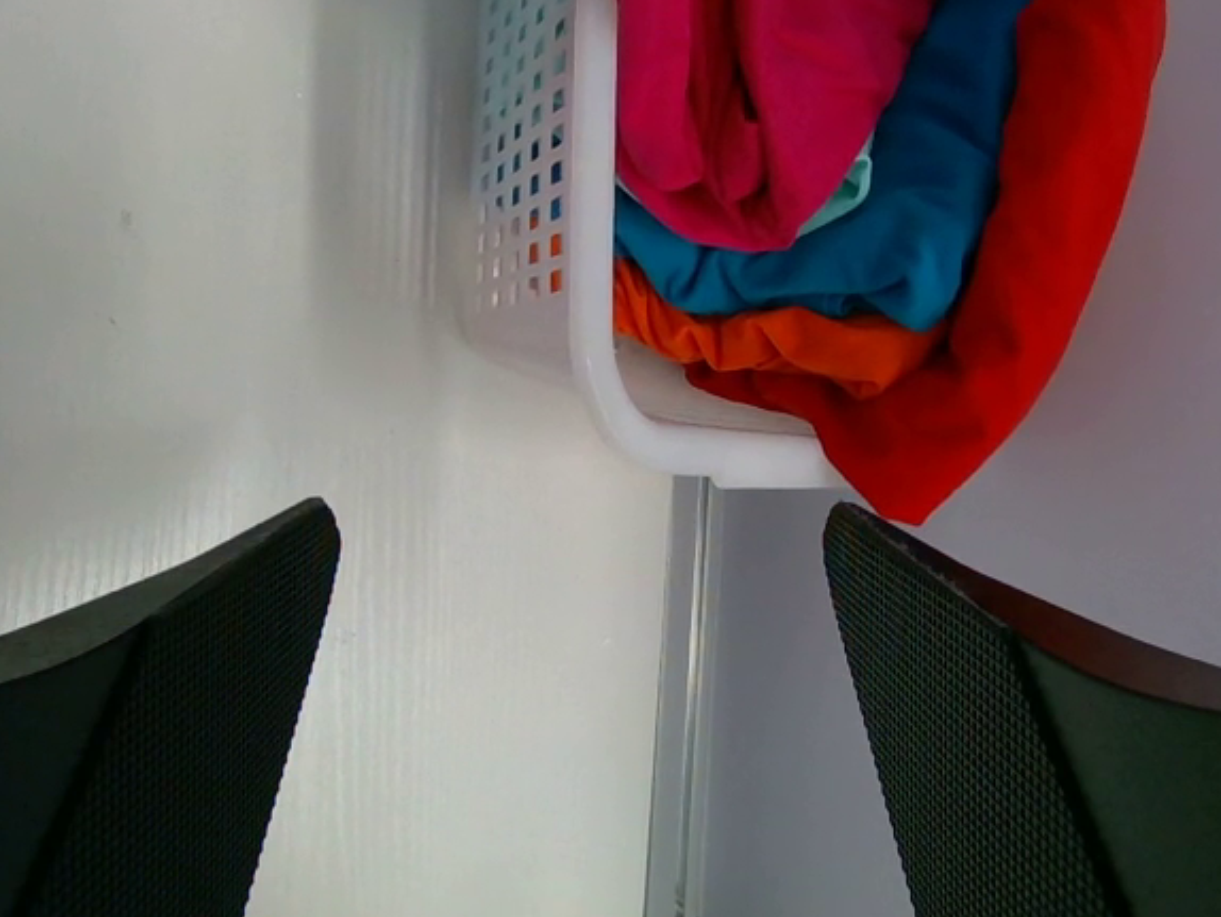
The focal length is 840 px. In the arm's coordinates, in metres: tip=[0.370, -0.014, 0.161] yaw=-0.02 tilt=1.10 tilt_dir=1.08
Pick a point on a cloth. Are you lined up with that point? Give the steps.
Cloth: pixel (773, 26)
Where the gripper would land if it went straight down: (265, 490)
Gap right in the image ≈ 0.099 m
Gap up in the image ≈ 0.137 m
Image right, in the arm's axes = (cos(yaw), sin(yaw)) = (cos(-0.02), sin(-0.02)) = (1.000, -0.020)
Image up, in the arm's axes = (-sin(yaw), cos(yaw)) = (0.020, 1.000)
Move = gap right × image right + gap up × image up = 0.099 × (1.000, -0.020) + 0.137 × (0.020, 1.000) = (0.102, 0.135) m
Goal = tip + move = (0.370, -0.014) + (0.102, 0.135) = (0.472, 0.121) m
Distance to move = √(0.102² + 0.135²) = 0.169 m
Lined up (within 0.02 m)? 0.169 ≥ 0.02, so no
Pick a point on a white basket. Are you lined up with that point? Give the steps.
White basket: pixel (537, 281)
Where the gripper would land if it went straight down: (265, 490)
Gap right in the image ≈ 0.052 m
Gap up in the image ≈ 0.062 m
Image right, in the arm's axes = (cos(yaw), sin(yaw)) = (cos(-0.02), sin(-0.02)) = (1.000, -0.020)
Image up, in the arm's axes = (-sin(yaw), cos(yaw)) = (0.020, 1.000)
Move = gap right × image right + gap up × image up = 0.052 × (1.000, -0.020) + 0.062 × (0.020, 1.000) = (0.053, 0.061) m
Goal = tip + move = (0.370, -0.014) + (0.053, 0.061) = (0.423, 0.047) m
Distance to move = √(0.053² + 0.061²) = 0.081 m
Lined up (within 0.02 m)? 0.081 ≥ 0.02, so no
